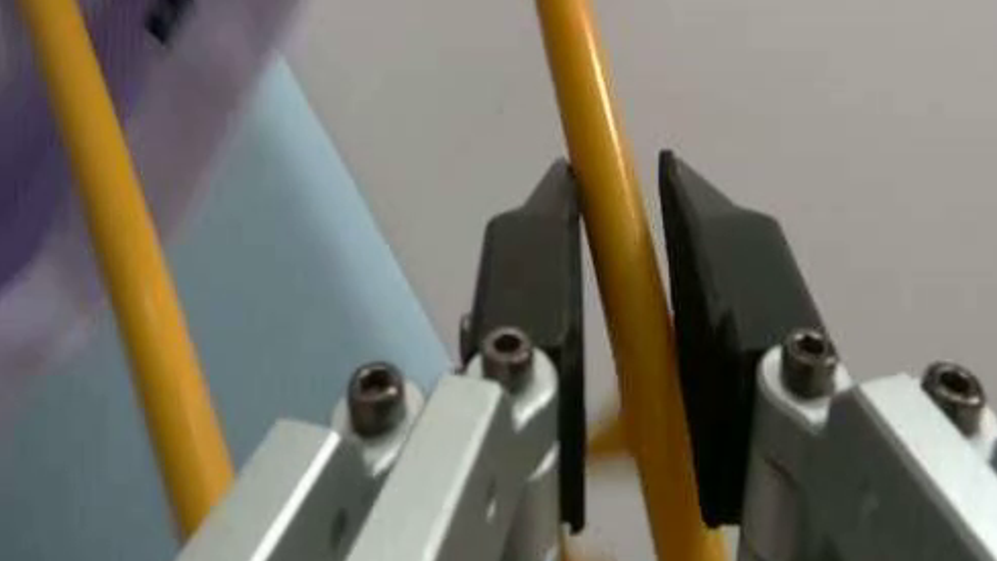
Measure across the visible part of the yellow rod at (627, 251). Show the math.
True span ≈ 1.1 cm
Edge pixels: (593, 259), (651, 246)
Apparent span = √((651 - 593)² + (259 - 246)²) = 59 px
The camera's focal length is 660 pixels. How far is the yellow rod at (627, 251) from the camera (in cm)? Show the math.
Depth = focal length · true span / apparent span = 660 · 1.1 / 59 = 12.3 cm
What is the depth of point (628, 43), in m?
0.723
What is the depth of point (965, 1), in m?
0.708
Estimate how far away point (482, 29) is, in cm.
72.4
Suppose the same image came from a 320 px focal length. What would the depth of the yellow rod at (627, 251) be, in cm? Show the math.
Depth = focal length · true span / apparent span = 320 · 1.1 / 59 = 6.0 cm
